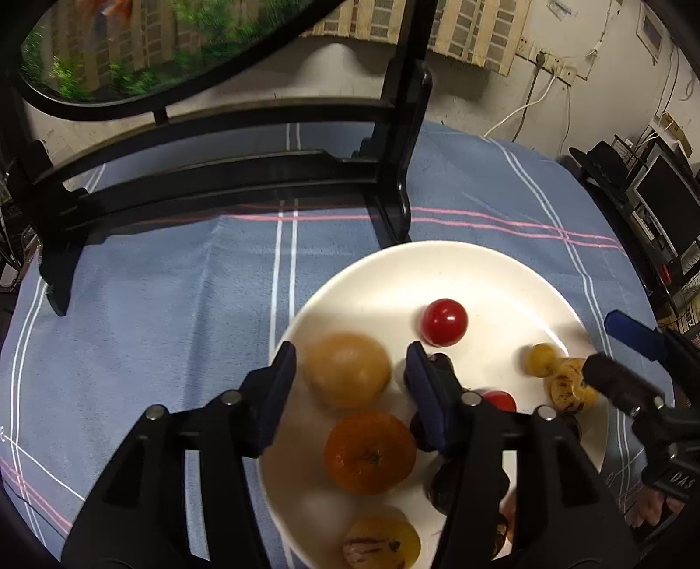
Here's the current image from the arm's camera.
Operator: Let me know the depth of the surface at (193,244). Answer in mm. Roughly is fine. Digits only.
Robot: 199
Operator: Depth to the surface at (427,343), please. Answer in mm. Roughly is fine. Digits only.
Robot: 170
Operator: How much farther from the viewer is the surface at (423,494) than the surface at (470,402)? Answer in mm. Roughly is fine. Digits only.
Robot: 44
